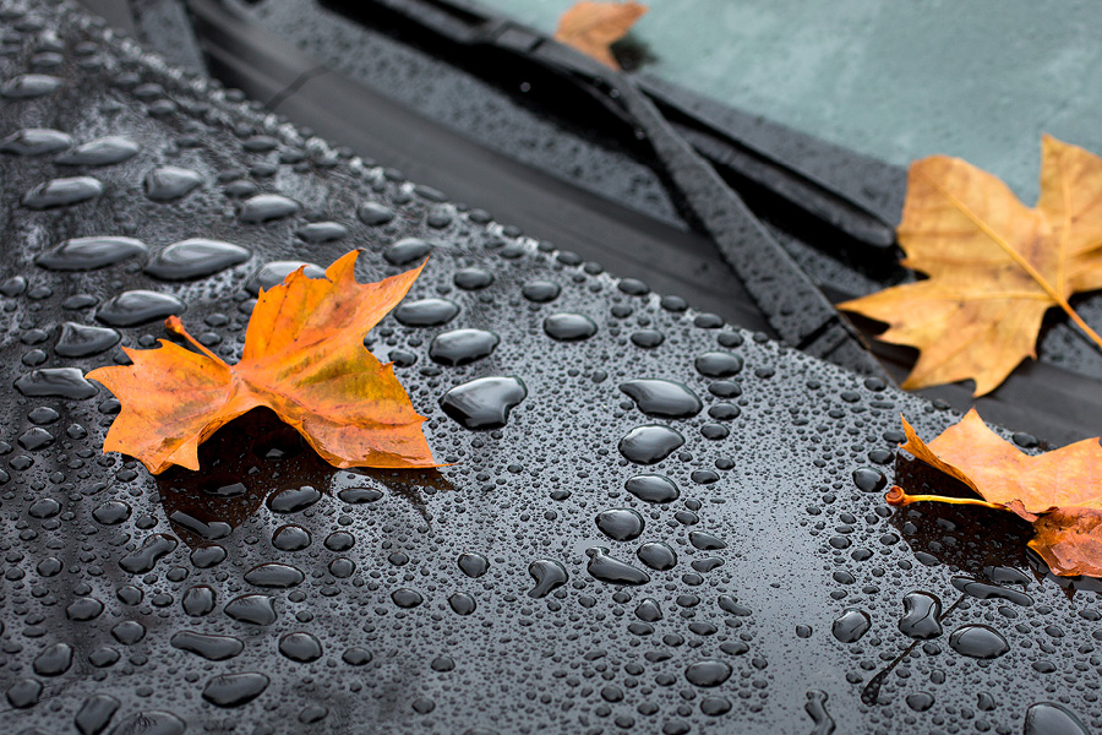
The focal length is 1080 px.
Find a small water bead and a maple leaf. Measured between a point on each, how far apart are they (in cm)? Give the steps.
Small water bead: pixel (89, 252), depth ≈ 23.0 cm
Maple leaf: pixel (278, 377), depth ≈ 20.5 cm
Offset across the image ≈ 5.4 cm
Depth offset = 23.0 − 20.5 = 2.5 cm
Distance = √(offset across the image² + depth offset²) = √(5.4² + 2.5²) = 6.0 cm
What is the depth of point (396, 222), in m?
0.248
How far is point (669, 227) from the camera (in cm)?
26.7
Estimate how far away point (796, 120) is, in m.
0.274
